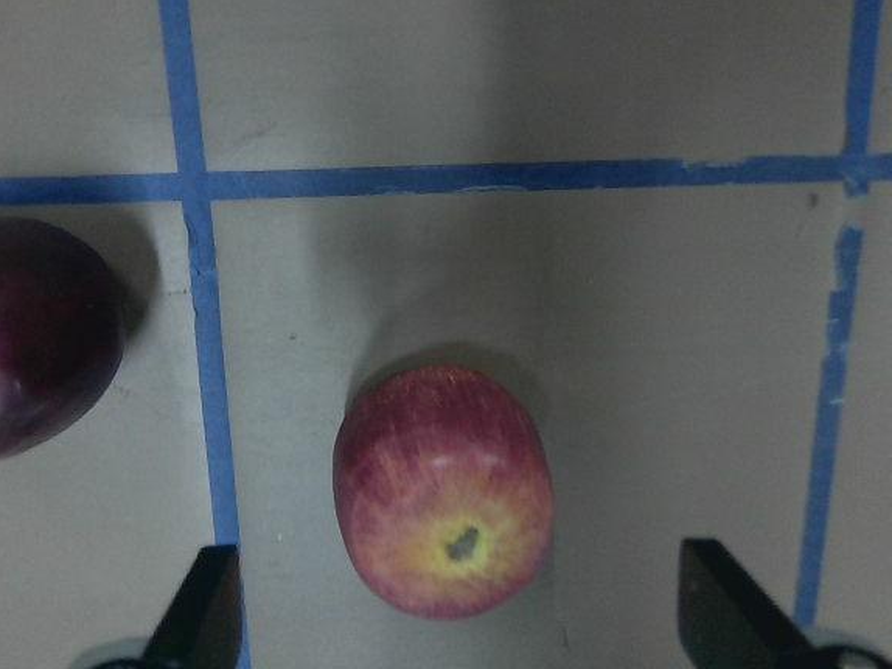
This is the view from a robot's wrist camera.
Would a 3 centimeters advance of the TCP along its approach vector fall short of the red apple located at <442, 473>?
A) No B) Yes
B
